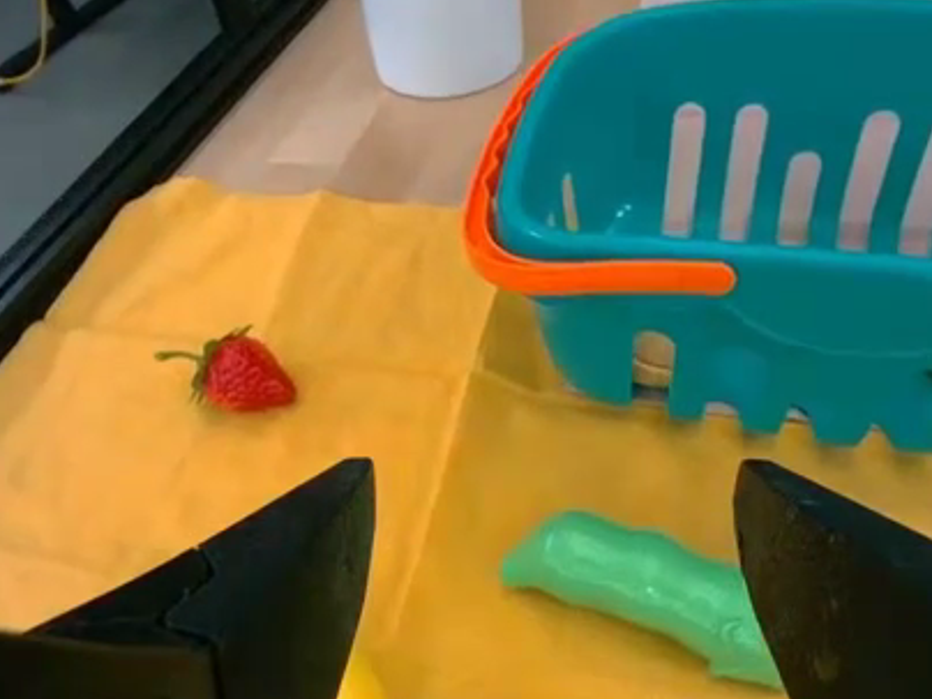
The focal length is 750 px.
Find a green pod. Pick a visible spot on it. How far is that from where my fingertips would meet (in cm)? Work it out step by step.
Where the fingertips would meet: pixel (559, 493), depth ~ 11.0 cm
Green pod: pixel (642, 591), depth ~ 21.5 cm
Forward = object depth - fingertip depth = 21.5 - 11.0 = 10.5 cm
Right of the fingertips ~ 3.4 cm
Down from the fingertips ~ 4.7 cm
Total distance = sqrt(forward**2 + right**2 + down**2) = sqrt(10.5**2 + 3.4**2 + 4.7**2) = 12.0 cm
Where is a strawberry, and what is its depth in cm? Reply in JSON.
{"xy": [231, 372], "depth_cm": 28.8}
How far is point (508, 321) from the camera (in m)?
0.314
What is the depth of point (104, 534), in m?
0.267
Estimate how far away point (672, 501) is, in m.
0.254
